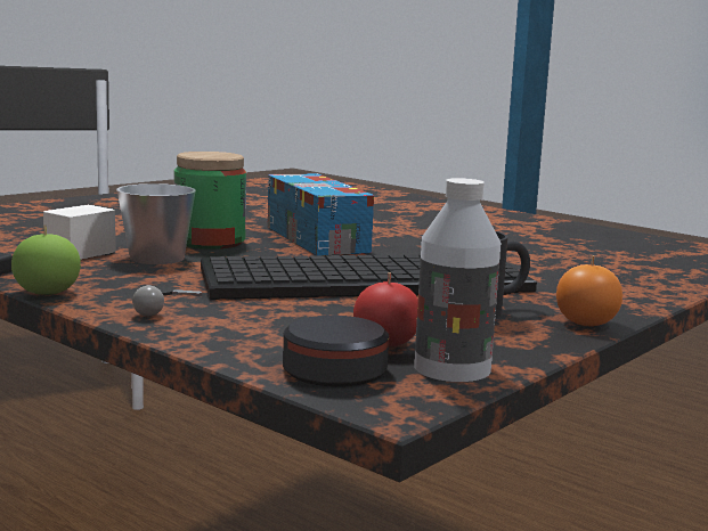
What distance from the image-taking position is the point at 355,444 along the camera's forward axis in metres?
0.652

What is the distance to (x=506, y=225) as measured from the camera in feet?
4.671

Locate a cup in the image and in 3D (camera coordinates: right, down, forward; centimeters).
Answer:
[156, 221], at (-22.3, -5.0, 106.5)

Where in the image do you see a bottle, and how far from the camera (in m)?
(457, 288), 0.724 m

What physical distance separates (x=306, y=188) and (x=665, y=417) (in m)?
1.685

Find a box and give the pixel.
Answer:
(84, 228)

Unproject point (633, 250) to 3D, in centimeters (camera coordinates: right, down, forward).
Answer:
(39.0, -2.2, 127.8)

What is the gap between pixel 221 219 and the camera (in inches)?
45.81

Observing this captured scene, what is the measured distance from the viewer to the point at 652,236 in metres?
1.383

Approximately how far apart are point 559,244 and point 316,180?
1.153 feet

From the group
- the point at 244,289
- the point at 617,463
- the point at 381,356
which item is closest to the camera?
the point at 381,356

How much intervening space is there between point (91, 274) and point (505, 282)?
1.486 feet

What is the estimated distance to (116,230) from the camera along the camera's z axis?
49.62 inches

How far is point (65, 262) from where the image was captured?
92.3 centimetres

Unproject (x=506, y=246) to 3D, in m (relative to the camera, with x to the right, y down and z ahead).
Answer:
(0.152, -0.019, 0.916)

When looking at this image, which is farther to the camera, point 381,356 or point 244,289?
point 244,289

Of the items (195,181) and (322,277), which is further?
(195,181)

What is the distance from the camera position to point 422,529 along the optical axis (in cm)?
188.8

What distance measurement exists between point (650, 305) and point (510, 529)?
103.4 cm

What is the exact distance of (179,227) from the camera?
108.2 centimetres

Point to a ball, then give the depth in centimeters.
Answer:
(148,301), 86.9 centimeters
